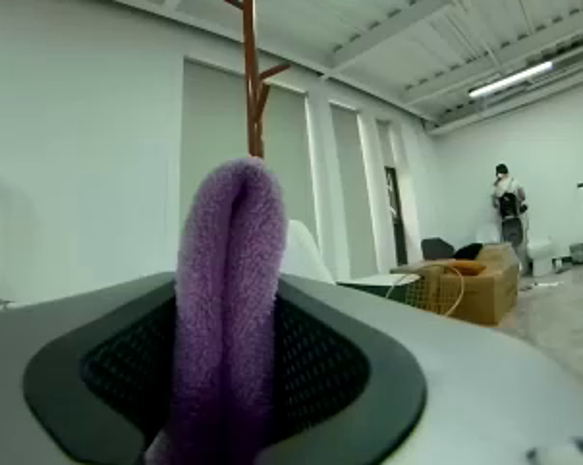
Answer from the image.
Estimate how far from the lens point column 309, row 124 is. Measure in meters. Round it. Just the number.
3.0
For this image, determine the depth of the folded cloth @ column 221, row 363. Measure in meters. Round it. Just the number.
0.1
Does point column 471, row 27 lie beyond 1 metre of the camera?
yes
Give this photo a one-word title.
Cloth
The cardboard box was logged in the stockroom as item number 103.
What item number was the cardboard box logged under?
Item number 103
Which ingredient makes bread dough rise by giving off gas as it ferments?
Yeast
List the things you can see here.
A purple cloth, dark gripper parts, a brown wooden stand, a cardboard box, a yellowish basket, a person and a ceiling light.
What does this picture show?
A folded purple fluffy cloth stands close to the camera in a white-walled room, with a person facing the far wall in the background.
